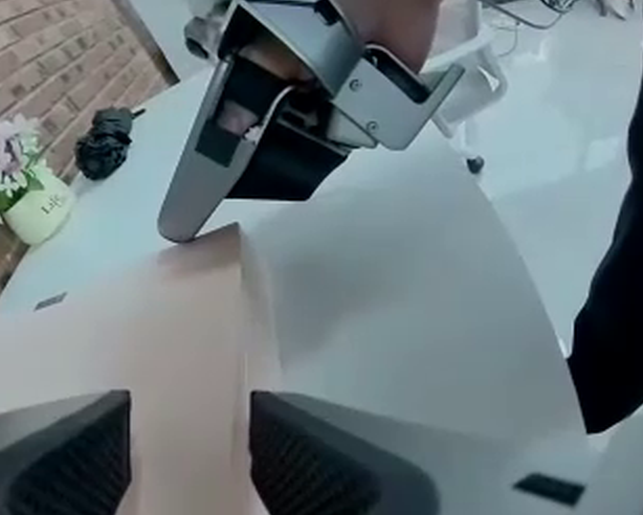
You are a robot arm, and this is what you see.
Depth to the point at (283, 88), please. Give it in cm. No need to be exact. Write numbers in words.
fourteen centimetres
Please compute the straight-line distance between the point at (388, 216) and the point at (105, 95). Give it in cm. No need to be exact. Write numbers in words.
ninety-two centimetres
Looking at this photo, what's the depth of the point at (304, 70)? Give it in cm. No need to be exact. Write numbers in words.
thirteen centimetres
What distance separates the point at (164, 166) from the camera? Give it in cm. No need to be exact. Write numbers in words.
forty-one centimetres
If I'm looking through this camera, how far away is the point at (105, 95)? Give it in cm. No need to be exact. Write numbers in words.
seventy-one centimetres
